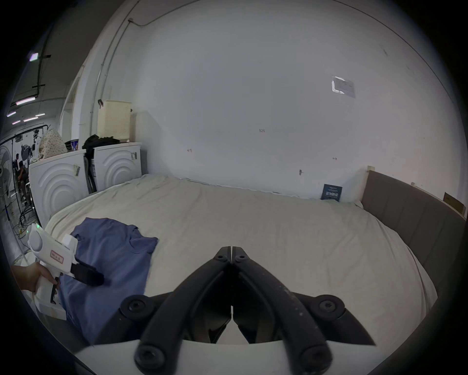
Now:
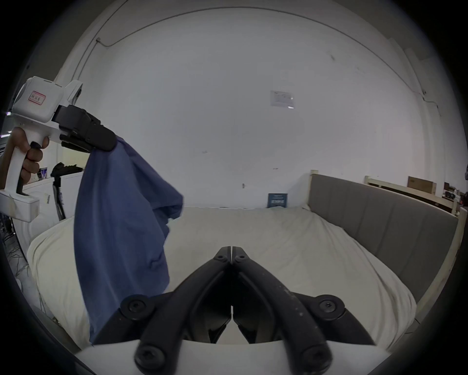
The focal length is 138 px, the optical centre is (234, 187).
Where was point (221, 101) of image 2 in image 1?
[282, 79]
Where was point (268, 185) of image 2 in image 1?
[324, 176]
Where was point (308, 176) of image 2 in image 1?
[364, 171]
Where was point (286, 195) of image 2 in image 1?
[340, 188]
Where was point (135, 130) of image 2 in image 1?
[182, 102]
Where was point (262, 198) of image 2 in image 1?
[317, 188]
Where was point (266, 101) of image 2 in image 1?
[328, 86]
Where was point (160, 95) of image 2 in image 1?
[211, 67]
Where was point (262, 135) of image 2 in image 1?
[324, 120]
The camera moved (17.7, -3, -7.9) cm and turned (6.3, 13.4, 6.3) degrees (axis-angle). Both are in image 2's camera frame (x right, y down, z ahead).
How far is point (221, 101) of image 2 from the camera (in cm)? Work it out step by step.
Same point in image 1: (282, 79)
Lens distortion: too large to triangulate
Depth ≈ 103.6 cm
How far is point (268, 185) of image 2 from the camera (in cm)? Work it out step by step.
Same point in image 1: (324, 176)
Lens distortion: too large to triangulate
Depth ≈ 116.3 cm
